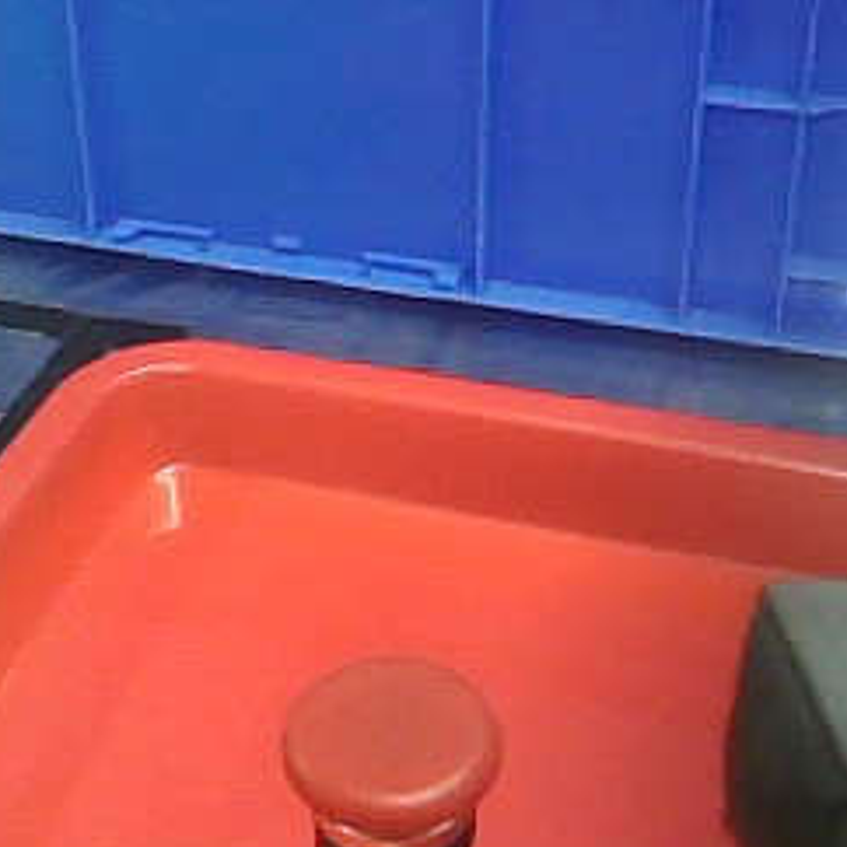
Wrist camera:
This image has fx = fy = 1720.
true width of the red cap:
0.035 metres
